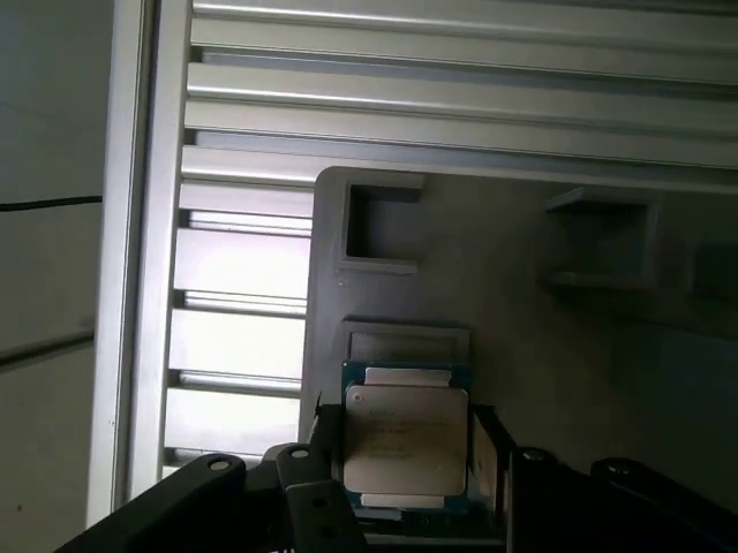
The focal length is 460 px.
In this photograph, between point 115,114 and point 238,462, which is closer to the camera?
point 238,462

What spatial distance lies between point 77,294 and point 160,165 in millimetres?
1030

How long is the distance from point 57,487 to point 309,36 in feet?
4.222

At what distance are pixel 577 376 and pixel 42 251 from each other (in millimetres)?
1218

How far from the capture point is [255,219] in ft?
0.729

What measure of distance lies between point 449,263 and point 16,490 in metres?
1.346

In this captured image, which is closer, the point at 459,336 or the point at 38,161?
the point at 459,336

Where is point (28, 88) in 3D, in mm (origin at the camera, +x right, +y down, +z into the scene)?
(-794, -451, 1048)

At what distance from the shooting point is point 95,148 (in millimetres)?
1051

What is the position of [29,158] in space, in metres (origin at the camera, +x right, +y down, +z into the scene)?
(-0.796, -0.290, 1.053)

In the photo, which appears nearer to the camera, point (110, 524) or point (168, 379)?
point (110, 524)

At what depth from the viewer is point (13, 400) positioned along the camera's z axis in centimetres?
107.5

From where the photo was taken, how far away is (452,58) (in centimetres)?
21.8

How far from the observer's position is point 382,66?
0.220 metres

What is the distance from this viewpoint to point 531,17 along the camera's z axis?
0.217 metres

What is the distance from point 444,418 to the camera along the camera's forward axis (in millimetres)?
156

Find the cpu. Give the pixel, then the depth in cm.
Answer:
(406, 442), 15.6 cm

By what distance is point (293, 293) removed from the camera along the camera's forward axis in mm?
222
